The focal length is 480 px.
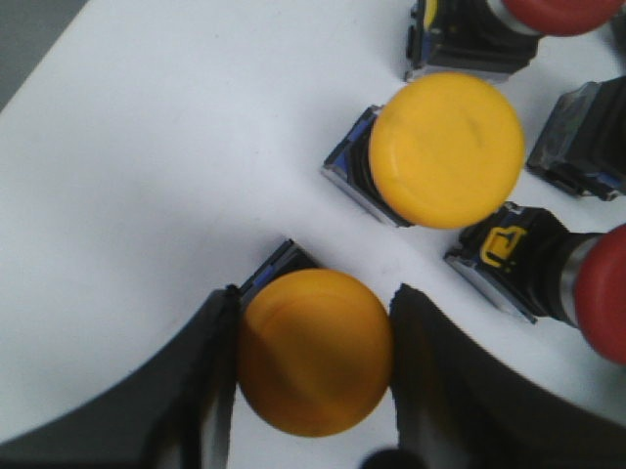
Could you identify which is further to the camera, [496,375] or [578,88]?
[578,88]

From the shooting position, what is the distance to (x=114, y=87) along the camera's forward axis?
0.18m

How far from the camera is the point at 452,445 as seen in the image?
80mm

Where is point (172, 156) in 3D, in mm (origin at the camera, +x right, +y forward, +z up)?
(-53, 180, 21)

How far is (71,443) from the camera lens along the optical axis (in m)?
0.06

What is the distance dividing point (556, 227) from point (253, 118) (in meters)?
0.11

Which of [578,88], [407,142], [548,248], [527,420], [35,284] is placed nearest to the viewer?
[527,420]

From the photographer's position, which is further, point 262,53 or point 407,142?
point 262,53

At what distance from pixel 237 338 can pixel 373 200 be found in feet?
0.24

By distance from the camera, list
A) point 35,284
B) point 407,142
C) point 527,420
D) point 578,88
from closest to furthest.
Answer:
point 527,420, point 407,142, point 35,284, point 578,88

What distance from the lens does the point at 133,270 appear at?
0.18 m

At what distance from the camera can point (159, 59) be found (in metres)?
0.18

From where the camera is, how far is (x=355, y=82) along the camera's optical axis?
18.7 centimetres

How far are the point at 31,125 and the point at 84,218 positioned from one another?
0.04m

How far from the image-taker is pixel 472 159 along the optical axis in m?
0.12

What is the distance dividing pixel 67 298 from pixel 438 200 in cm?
13.8

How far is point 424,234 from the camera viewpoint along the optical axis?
19.2 centimetres

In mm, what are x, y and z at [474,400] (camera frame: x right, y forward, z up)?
(24, 73, -28)

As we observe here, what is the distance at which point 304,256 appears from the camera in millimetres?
162

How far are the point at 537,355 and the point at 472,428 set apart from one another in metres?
0.15

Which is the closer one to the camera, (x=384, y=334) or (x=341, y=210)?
(x=384, y=334)

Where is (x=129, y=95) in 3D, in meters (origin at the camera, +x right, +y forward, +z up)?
(-0.068, 0.177, 0.043)
